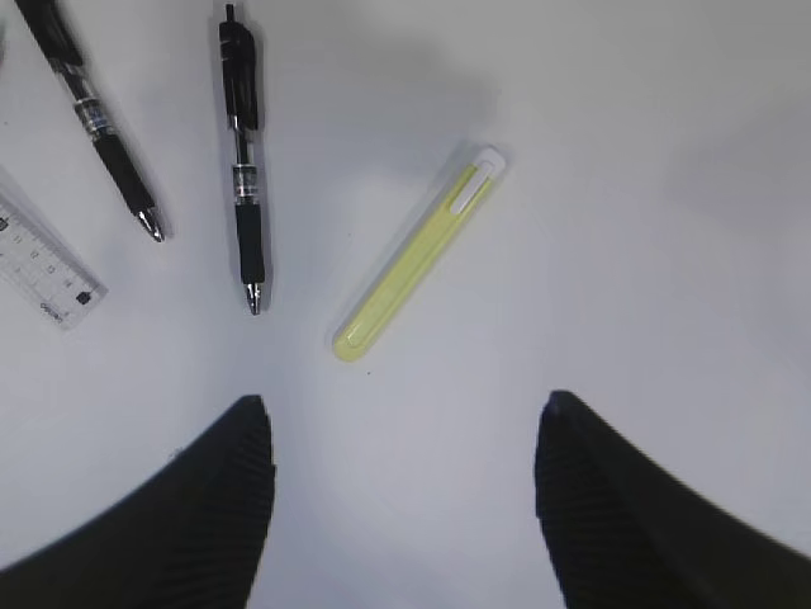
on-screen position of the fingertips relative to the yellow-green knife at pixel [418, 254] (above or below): Below.
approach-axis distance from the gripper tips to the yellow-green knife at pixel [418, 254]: 186 millimetres.
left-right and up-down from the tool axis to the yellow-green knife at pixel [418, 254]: Right: 12 millimetres and down: 42 millimetres.
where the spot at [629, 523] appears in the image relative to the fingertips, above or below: Below.
